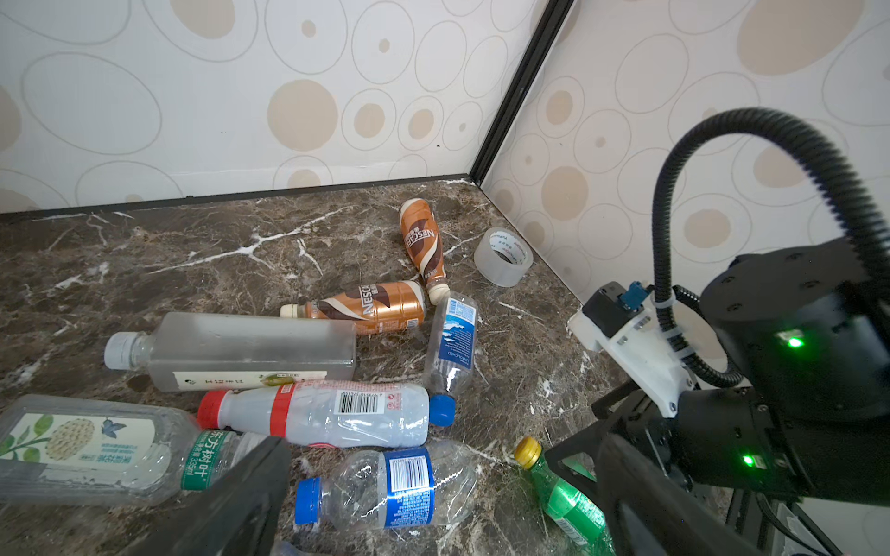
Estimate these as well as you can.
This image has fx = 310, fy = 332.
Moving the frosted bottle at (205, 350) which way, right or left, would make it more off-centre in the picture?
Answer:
Left.
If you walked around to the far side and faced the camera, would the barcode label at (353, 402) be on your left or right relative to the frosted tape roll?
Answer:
Right.
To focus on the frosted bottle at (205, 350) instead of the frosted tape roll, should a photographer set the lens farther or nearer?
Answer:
Nearer.
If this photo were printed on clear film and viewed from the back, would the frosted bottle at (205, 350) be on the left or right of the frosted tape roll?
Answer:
Right.
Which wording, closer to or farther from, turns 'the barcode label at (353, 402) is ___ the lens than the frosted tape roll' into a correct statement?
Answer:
Closer to.
